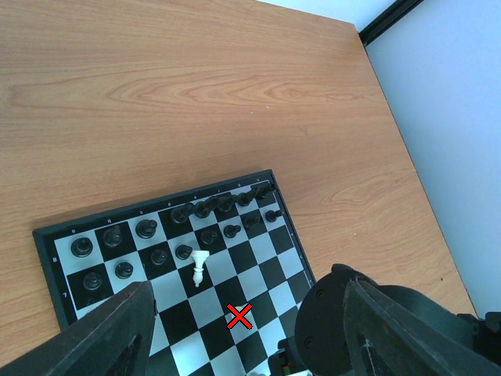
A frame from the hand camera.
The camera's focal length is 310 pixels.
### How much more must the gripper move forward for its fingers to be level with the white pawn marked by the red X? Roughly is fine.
17cm.

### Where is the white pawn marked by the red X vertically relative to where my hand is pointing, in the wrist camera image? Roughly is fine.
Down: 19cm.

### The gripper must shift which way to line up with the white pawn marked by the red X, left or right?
Left.

